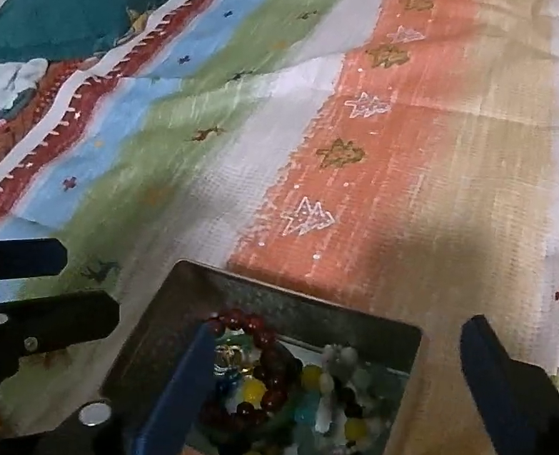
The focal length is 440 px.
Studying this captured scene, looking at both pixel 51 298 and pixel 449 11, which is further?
pixel 449 11

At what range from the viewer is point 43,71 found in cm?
64.4

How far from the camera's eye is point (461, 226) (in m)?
0.28

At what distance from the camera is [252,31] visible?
0.54 metres

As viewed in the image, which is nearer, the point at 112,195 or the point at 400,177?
the point at 400,177

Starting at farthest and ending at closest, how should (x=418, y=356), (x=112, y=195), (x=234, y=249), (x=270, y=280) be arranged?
(x=112, y=195) > (x=234, y=249) > (x=270, y=280) > (x=418, y=356)

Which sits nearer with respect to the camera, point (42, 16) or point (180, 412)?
point (180, 412)

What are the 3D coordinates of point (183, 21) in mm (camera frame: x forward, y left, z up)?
(621, 159, 317)

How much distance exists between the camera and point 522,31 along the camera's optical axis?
1.343 feet

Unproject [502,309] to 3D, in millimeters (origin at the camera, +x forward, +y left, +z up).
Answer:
(238, -133, -51)

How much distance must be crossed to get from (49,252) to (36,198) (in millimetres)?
281

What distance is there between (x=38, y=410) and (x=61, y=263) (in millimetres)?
149

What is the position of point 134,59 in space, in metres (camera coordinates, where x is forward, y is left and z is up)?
(0.582, 0.217, 0.239)

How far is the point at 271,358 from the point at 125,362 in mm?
84

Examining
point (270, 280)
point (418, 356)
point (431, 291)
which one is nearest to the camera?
point (418, 356)

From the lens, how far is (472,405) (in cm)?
21.0

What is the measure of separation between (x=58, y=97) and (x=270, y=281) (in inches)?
18.22

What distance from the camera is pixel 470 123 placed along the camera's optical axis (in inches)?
13.35

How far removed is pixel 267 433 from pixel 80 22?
688mm

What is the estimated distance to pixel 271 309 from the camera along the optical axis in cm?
24.3

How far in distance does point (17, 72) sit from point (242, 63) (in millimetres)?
456

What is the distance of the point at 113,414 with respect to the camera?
0.254ft

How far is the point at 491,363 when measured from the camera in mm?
89
